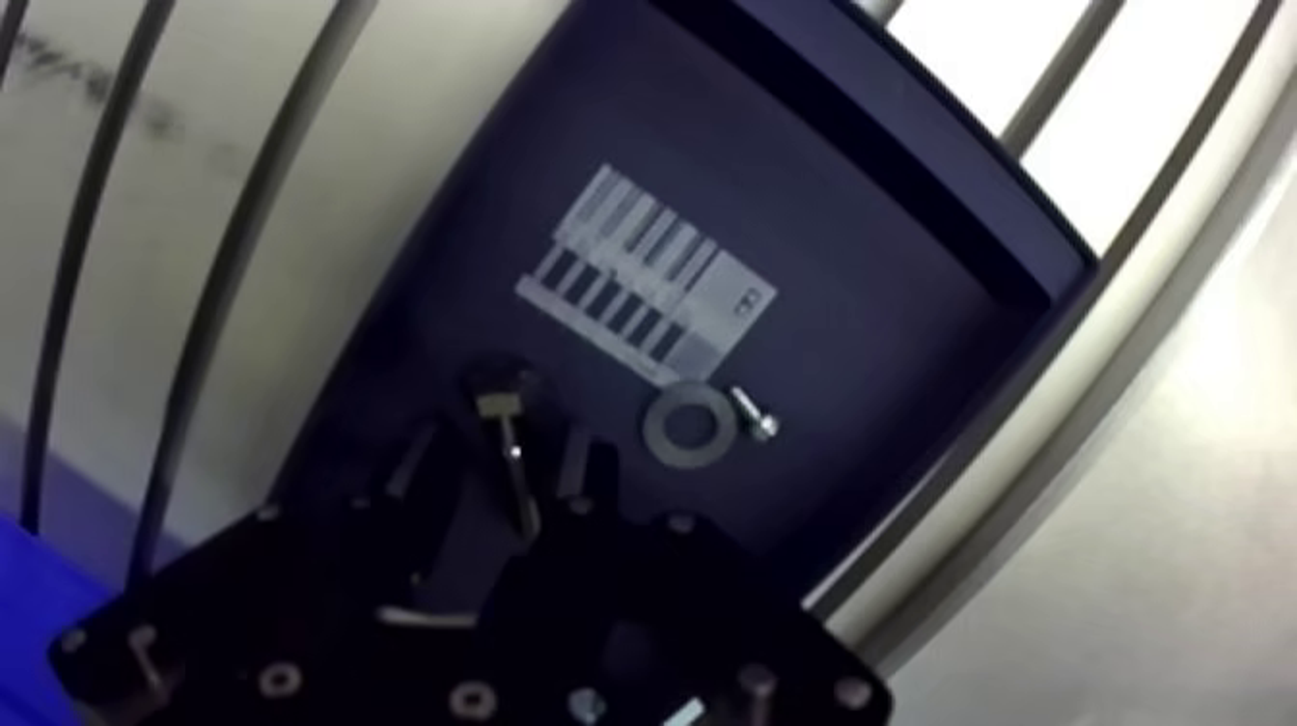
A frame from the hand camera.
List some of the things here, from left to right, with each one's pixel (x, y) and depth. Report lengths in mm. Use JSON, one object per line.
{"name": "metal bolt", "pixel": [141, 640], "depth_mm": 93}
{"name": "metal bolt", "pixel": [278, 680], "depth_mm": 79}
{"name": "metal washer", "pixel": [672, 398], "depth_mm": 178}
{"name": "small silver screw", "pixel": [682, 524], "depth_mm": 128}
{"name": "metal bolt", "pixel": [763, 425], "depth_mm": 178}

